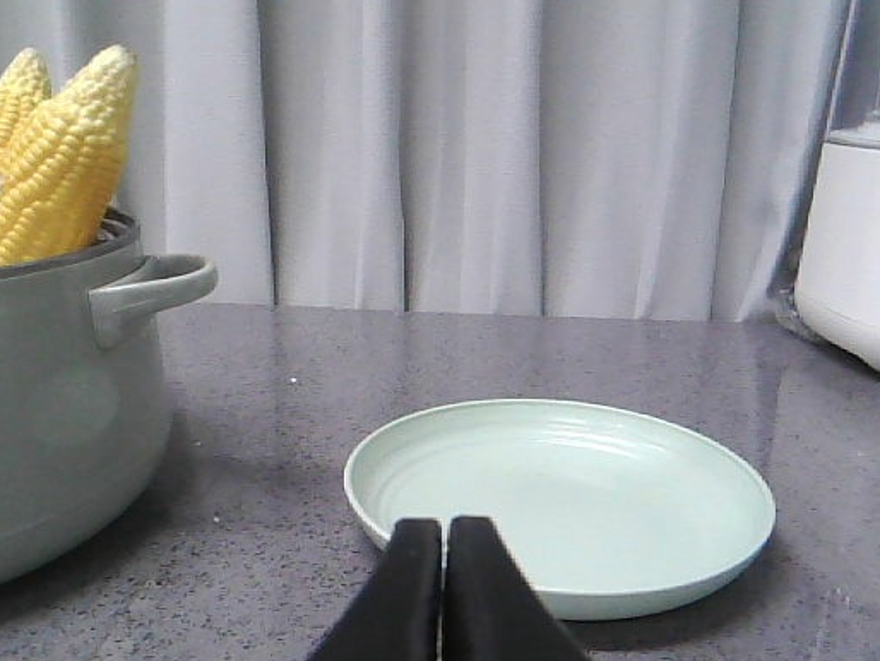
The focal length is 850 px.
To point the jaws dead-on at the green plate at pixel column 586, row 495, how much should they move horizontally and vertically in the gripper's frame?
Shift 7.3 centimeters right and 14.4 centimeters down.
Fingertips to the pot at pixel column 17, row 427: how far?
The pot at pixel column 17, row 427 is 25.1 centimeters away.
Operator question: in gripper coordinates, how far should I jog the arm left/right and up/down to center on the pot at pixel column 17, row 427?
Go 15.7 centimeters left and 6.2 centimeters down.
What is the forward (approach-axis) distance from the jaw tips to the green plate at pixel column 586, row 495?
Something like 27.6 centimeters.
